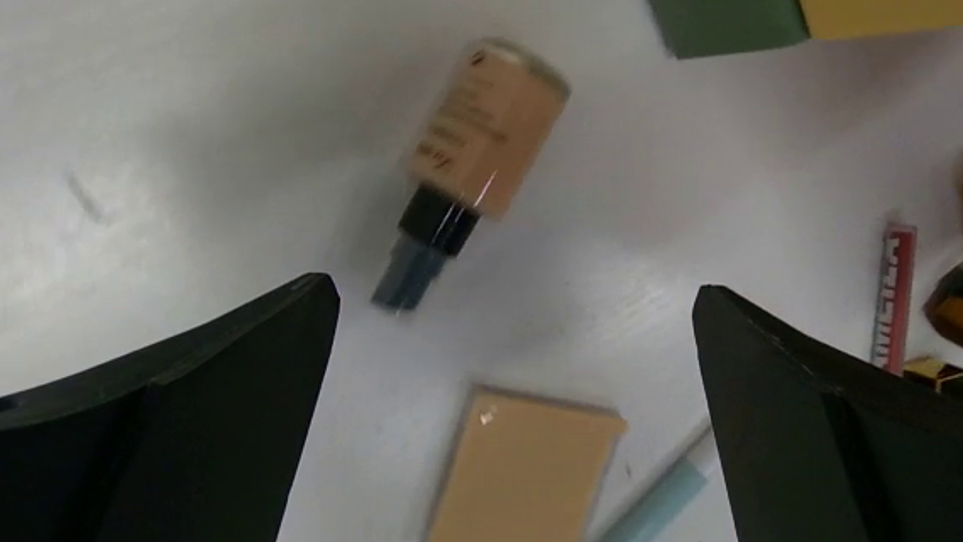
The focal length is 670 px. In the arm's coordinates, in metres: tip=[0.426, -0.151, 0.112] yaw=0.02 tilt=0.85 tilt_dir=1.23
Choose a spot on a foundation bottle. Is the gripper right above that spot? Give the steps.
Foundation bottle: at (484, 139)
Spot straight below the gripper: (441, 253)
Error right in the image ≈ 0.013 m
Error up in the image ≈ 0.036 m
Image right, in the arm's axes = (cos(yaw), sin(yaw)) = (cos(0.02), sin(0.02)) = (1.000, 0.020)
Image up, in the arm's axes = (-sin(yaw), cos(yaw)) = (-0.020, 1.000)
Move = error right × image right + error up × image up = 0.013 × (1.000, 0.020) + 0.036 × (-0.020, 1.000) = (0.012, 0.036) m
Goal = tip + move = (0.426, -0.151) + (0.012, 0.036) = (0.438, -0.115) m
Length of the move = √(0.012² + 0.036²) = 0.038 m
Lined up (within 0.02 m)? 0.038 ≥ 0.02, so no
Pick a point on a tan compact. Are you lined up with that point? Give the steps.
Tan compact: at (522, 478)
Spot straight below the gripper: (441, 253)
Error right in the image ≈ 0.035 m
Error up in the image ≈ -0.093 m
Image right, in the arm's axes = (cos(yaw), sin(yaw)) = (cos(0.02), sin(0.02)) = (1.000, 0.020)
Image up, in the arm's axes = (-sin(yaw), cos(yaw)) = (-0.020, 1.000)
Move = error right × image right + error up × image up = 0.035 × (1.000, 0.020) + (-0.093) × (-0.020, 1.000) = (0.037, -0.092) m
Goal = tip + move = (0.426, -0.151) + (0.037, -0.092) = (0.463, -0.243) m
Length of the move = √(0.037² + (-0.092)²) = 0.099 m
Lined up (within 0.02 m)? 0.099 ≥ 0.02, so no
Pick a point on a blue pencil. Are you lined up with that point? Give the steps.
Blue pencil: at (643, 520)
Spot straight below the gripper: (441, 253)
Error right in the image ≈ 0.095 m
Error up in the image ≈ -0.126 m
Image right, in the arm's axes = (cos(yaw), sin(yaw)) = (cos(0.02), sin(0.02)) = (1.000, 0.020)
Image up, in the arm's axes = (-sin(yaw), cos(yaw)) = (-0.020, 1.000)
Move = error right × image right + error up × image up = 0.095 × (1.000, 0.020) + (-0.126) × (-0.020, 1.000) = (0.098, -0.124) m
Goal = tip + move = (0.426, -0.151) + (0.098, -0.124) = (0.524, -0.275) m
Length of the move = √(0.098² + (-0.124)²) = 0.158 m
Lined up (within 0.02 m)? 0.158 ≥ 0.02, so no
